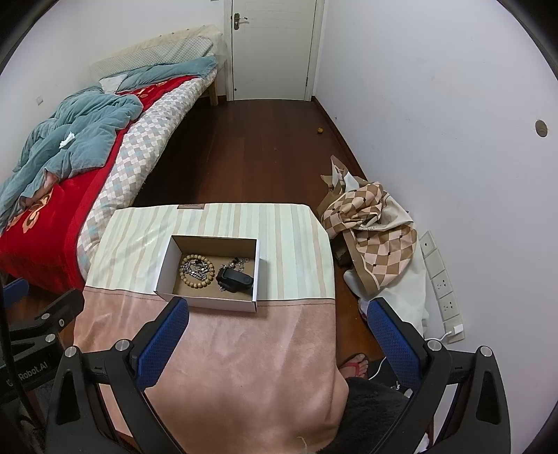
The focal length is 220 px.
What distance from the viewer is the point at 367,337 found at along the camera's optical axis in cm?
74.3

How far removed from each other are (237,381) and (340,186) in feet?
2.76

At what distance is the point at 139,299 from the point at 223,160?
1.15m

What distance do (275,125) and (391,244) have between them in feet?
4.56

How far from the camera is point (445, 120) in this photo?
1.629ft

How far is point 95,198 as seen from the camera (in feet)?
1.53

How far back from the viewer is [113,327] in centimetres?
32.0

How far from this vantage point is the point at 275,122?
1661mm

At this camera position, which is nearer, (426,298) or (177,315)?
(177,315)

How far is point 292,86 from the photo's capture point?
1.88 metres

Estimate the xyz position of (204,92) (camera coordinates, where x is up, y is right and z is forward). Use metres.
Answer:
(1.526, -0.772, 1.797)

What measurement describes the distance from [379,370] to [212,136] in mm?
1790

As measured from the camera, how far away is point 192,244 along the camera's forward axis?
402mm

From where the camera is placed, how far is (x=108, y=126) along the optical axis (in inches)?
22.25

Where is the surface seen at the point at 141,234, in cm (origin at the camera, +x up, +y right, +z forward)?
(0.8, -33.2, 44.9)

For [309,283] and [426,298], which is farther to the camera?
[426,298]

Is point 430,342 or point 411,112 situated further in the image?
point 411,112

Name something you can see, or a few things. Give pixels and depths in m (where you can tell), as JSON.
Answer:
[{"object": "open cardboard box", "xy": [164, 269], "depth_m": 0.350}, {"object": "wooden bead bracelet", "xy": [187, 278]}, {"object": "thin necklace", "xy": [239, 262]}, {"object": "cloth-covered table", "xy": [227, 367], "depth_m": 0.316}]
